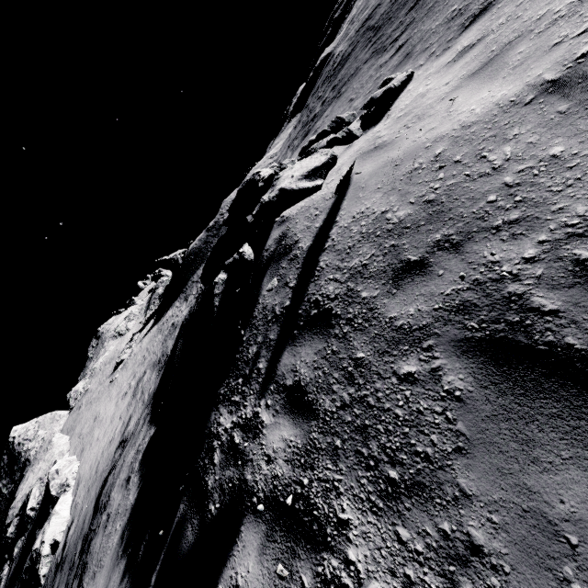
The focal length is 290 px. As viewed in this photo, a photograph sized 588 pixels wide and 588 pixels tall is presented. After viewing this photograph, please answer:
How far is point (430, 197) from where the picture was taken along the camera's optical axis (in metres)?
3.33

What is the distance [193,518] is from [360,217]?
456cm

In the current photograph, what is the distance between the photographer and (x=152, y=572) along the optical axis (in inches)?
155

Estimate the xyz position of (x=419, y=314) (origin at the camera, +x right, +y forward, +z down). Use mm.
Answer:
(1201, 2816, 198)

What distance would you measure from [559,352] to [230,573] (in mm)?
3530

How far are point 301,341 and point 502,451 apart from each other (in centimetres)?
248

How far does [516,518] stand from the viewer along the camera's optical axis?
1752 mm

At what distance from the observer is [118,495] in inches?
326

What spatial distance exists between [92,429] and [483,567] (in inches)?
1324

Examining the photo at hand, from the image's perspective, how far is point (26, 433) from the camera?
41.0 metres

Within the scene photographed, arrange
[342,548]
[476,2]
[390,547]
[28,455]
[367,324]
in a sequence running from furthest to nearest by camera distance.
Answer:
1. [28,455]
2. [476,2]
3. [367,324]
4. [342,548]
5. [390,547]

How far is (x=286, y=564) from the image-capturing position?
2.61 m

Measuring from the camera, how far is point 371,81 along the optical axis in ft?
27.9

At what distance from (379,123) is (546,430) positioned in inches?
220

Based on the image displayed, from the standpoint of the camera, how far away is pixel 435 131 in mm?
3756

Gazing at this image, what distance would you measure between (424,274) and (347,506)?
2.24 metres

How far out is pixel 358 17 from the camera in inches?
749

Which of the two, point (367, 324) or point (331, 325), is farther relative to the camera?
point (331, 325)

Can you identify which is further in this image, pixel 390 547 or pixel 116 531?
pixel 116 531

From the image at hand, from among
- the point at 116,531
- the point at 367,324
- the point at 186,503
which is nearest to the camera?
the point at 367,324

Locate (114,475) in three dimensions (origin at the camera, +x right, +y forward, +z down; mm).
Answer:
(-6219, 10180, 6283)

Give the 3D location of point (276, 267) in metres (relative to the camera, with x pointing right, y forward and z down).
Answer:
(-0.34, 5.66, -0.50)

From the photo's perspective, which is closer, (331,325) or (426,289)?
(426,289)
